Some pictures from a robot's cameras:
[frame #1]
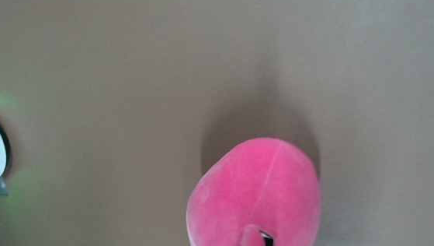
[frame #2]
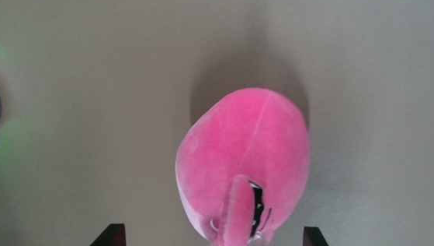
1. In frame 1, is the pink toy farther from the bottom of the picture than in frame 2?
No.
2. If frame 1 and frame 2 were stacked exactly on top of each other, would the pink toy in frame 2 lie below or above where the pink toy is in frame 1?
Above.
